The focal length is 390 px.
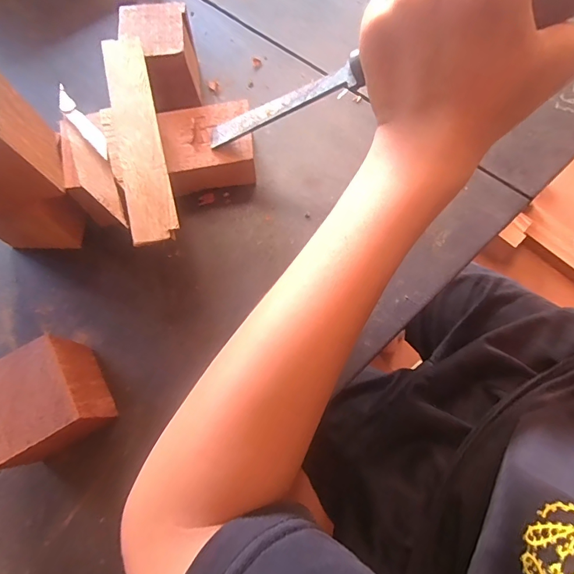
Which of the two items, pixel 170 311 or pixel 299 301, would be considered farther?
pixel 170 311

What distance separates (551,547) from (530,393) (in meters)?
0.22

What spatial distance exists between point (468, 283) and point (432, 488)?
0.832ft

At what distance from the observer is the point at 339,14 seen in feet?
1.23

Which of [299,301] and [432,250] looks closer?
[299,301]

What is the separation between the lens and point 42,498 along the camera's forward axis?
242 millimetres

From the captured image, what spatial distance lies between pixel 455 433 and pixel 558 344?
0.15 meters

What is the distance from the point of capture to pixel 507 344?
420 millimetres

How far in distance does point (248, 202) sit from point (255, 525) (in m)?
0.22

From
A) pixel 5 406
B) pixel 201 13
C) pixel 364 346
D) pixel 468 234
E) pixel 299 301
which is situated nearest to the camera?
pixel 299 301

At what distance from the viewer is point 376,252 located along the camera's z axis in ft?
0.62

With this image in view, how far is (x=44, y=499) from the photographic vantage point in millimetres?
242

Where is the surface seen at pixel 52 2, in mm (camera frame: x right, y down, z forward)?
(-234, -285, 390)

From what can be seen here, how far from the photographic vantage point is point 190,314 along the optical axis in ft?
0.91

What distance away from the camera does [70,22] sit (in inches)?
15.05

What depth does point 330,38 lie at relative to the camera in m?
0.37

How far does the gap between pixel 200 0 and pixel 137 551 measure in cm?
45.2

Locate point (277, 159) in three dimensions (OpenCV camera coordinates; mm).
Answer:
(-7, -105, 323)

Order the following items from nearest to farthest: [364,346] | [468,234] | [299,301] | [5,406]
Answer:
[299,301]
[5,406]
[364,346]
[468,234]

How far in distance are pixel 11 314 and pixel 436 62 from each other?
31.1 centimetres

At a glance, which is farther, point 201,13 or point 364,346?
point 201,13

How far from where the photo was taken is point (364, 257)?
0.625 ft

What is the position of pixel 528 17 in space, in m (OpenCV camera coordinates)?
(0.105, -0.117, 0.170)
